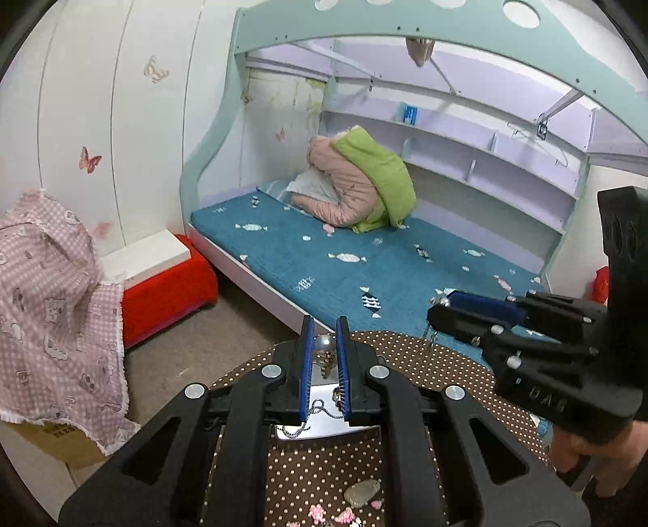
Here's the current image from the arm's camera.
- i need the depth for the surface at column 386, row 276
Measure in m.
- approximately 1.05 metres
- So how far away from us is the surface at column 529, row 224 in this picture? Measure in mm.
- approximately 1173 millimetres
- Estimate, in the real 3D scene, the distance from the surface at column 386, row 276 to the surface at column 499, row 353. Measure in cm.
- approximately 98 centimetres
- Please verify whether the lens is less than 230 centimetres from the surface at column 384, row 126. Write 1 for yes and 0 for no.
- 1
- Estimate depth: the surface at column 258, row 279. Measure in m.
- approximately 0.97 metres
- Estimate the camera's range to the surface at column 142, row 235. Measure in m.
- approximately 1.08 metres
